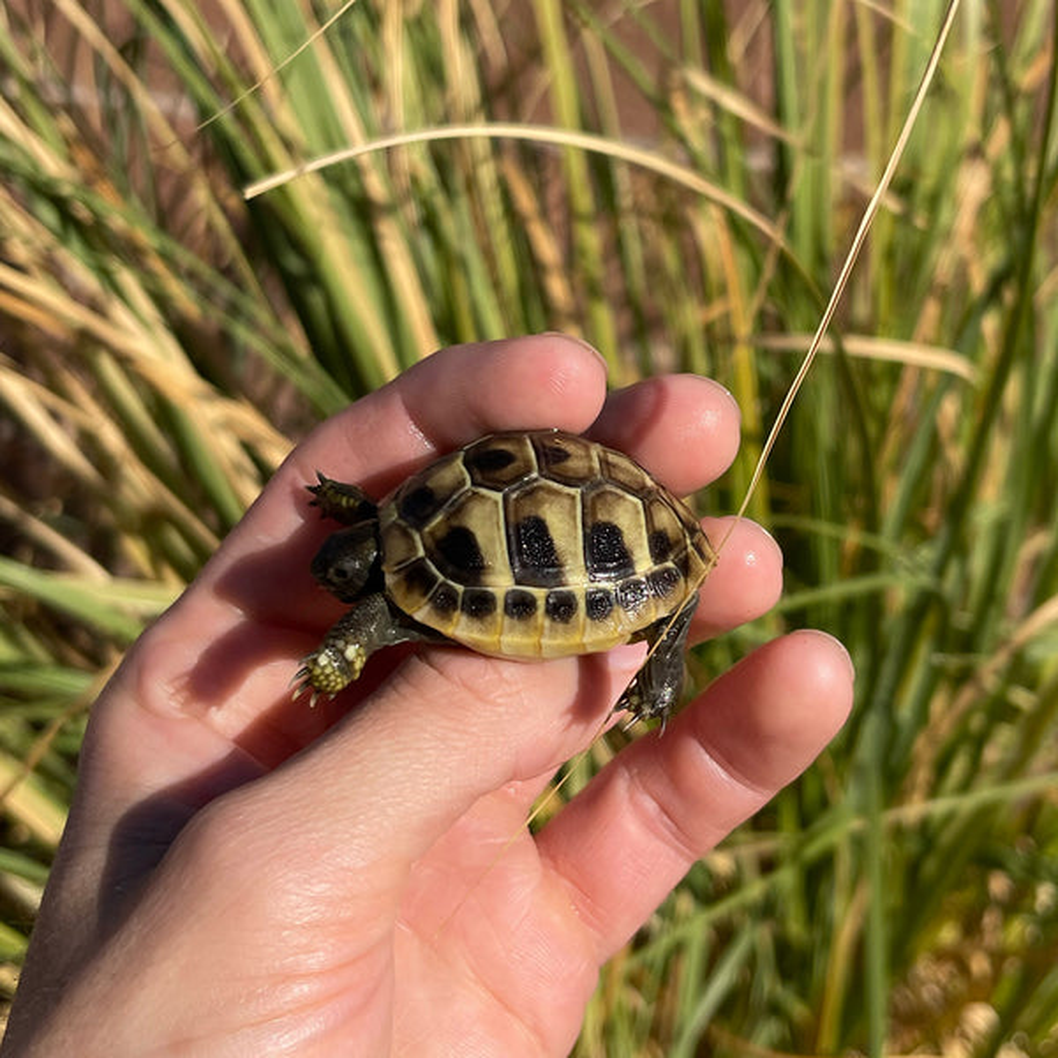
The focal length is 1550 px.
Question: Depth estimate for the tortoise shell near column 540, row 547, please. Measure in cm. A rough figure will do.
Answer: 22 cm

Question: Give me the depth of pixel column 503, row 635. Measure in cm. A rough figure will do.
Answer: 21 cm

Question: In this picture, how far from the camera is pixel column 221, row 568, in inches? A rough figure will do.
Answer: 9 in

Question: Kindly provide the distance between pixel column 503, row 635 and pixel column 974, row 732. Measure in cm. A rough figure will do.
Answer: 9 cm

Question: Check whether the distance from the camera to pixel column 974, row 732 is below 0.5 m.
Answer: Yes

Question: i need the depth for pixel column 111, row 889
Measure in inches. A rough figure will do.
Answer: 8 in

